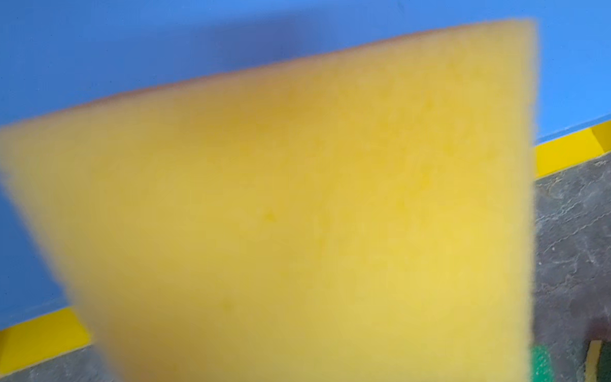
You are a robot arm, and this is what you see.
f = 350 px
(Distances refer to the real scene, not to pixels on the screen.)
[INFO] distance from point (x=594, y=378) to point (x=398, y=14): 0.27 metres
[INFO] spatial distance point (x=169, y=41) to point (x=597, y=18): 0.22 metres
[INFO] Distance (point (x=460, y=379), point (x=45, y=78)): 0.18 metres
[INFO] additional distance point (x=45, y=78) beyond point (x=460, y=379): 0.10 metres
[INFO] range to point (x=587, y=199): 0.28 metres
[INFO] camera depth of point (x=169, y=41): 0.16 metres
